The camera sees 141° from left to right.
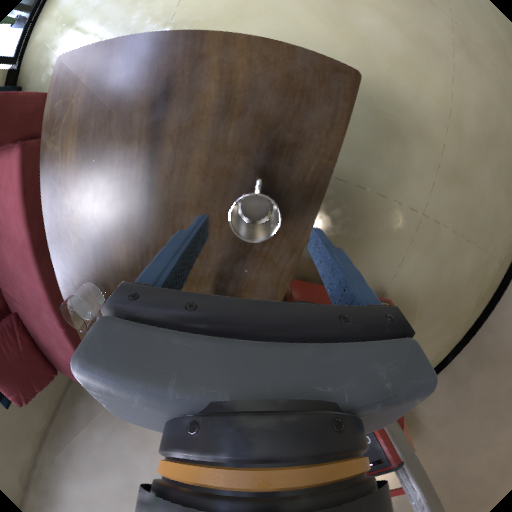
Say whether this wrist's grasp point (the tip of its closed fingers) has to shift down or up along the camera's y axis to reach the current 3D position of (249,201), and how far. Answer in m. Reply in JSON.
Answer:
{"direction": "up", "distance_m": 0.052}

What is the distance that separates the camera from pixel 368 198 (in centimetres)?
70.0

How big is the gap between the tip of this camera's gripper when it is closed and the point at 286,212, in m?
0.105

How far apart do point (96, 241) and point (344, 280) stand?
41.3 centimetres

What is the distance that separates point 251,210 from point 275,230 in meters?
0.063

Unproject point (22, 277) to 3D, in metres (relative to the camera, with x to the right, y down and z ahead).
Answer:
(-0.902, 0.083, 0.435)

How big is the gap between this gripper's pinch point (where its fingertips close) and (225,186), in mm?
112

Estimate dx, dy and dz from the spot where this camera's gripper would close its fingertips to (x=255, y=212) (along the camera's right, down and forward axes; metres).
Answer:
(-0.005, -0.038, 0.088)

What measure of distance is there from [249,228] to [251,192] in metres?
0.052

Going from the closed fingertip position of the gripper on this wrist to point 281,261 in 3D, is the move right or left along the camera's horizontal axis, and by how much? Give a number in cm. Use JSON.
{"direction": "right", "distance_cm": 3.7}

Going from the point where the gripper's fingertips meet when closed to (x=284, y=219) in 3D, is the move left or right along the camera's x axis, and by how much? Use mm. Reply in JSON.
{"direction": "right", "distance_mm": 38}

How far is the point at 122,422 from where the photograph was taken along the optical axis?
1.220 metres

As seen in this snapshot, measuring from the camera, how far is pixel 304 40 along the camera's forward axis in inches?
16.71

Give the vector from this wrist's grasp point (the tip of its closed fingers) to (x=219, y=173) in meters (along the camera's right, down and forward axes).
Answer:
(-0.054, -0.089, 0.062)

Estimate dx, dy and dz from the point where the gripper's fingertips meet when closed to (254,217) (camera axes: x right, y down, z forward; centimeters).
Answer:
(-0.6, -3.1, 9.1)

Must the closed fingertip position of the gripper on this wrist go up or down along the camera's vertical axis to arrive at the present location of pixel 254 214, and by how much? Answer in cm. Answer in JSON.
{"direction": "up", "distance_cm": 3.5}

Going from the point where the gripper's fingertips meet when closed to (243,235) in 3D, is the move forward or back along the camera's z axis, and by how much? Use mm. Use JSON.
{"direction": "forward", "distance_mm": 52}

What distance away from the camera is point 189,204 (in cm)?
29.0

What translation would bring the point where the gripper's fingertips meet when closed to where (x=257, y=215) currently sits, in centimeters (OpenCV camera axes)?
(-0.2, -3.4, 9.0)

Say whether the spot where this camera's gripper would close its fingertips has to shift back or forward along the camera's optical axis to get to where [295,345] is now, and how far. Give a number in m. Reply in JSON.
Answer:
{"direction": "back", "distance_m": 0.145}
